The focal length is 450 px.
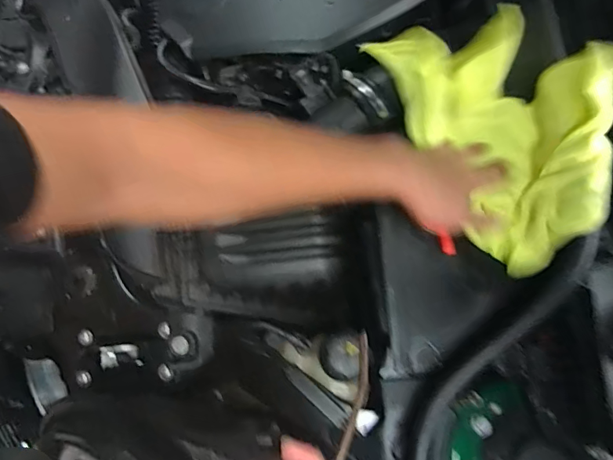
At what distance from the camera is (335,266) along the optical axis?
51.6 cm

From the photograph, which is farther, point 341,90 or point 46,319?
point 46,319

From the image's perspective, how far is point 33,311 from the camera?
611mm

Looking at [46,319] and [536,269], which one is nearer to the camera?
[536,269]

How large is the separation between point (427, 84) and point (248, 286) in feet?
1.01

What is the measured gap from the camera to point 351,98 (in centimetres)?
54.9

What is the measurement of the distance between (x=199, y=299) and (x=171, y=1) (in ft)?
1.43

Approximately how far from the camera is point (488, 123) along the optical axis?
52.8cm

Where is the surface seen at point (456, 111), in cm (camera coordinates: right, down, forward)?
(16.6, -13.1, 49.6)

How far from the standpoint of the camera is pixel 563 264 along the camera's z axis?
1.542 ft

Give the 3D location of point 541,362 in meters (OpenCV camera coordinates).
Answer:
(0.249, 0.141, 0.476)

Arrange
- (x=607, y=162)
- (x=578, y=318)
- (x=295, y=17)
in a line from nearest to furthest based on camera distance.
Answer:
1. (x=607, y=162)
2. (x=578, y=318)
3. (x=295, y=17)

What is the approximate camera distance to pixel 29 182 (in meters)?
0.23

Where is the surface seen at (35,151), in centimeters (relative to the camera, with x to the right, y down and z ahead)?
(-13.2, -3.8, 21.6)

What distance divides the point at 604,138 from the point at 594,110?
31 millimetres

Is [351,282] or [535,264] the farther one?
[351,282]

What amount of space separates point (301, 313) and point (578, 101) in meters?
0.39

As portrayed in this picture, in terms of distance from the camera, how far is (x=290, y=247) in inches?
20.42

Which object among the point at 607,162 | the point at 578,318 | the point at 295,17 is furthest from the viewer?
the point at 295,17

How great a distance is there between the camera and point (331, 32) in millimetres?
583

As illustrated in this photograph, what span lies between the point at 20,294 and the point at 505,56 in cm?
68.3

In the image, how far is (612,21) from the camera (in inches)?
21.46

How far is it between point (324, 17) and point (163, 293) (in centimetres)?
41.4
